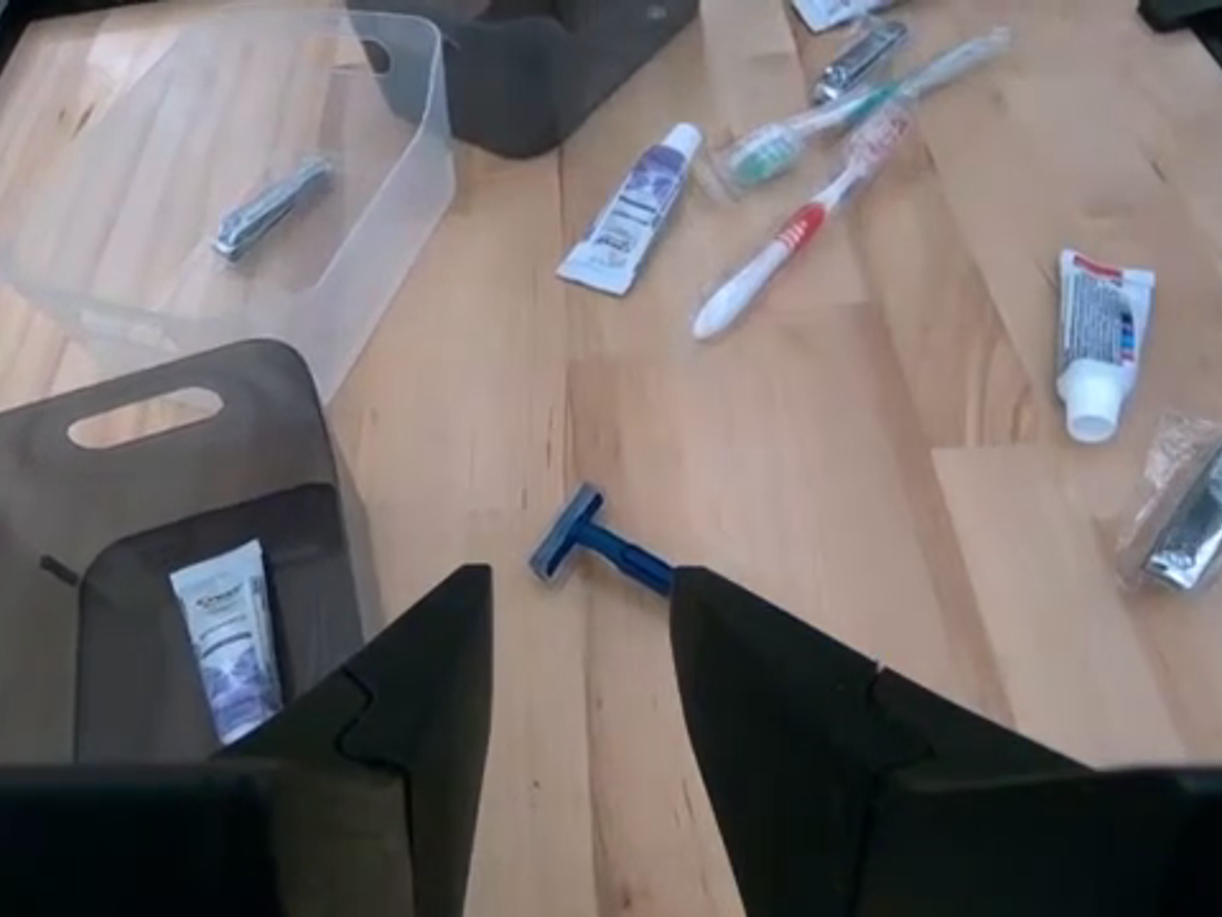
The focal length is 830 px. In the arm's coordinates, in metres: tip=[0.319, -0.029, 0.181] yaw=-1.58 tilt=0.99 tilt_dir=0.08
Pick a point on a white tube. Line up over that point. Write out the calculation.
White tube: at (227, 640)
Spot straight below the gripper: (626, 875)
Gap right in the picture: about -0.134 m
Gap up in the picture: about 0.075 m
Picture right, in the arm's axes = (cos(yaw), sin(yaw)) = (cos(-1.58), sin(-1.58)) = (-0.009, -1.000)
Picture up, in the arm's axes = (-sin(yaw), cos(yaw)) = (1.000, -0.009)
Move = gap right * picture right + gap up * picture up = -0.134 * (-0.009, -1.000) + 0.075 * (1.000, -0.009) = (0.076, 0.133) m
Target = tip + move = (0.319, -0.029) + (0.076, 0.133) = (0.395, 0.104) m
Length of the move = sqrt(0.076^2 + 0.133^2) = 0.153 m
Already lined up (within 0.02 m)? 0.153 >= 0.02, so no
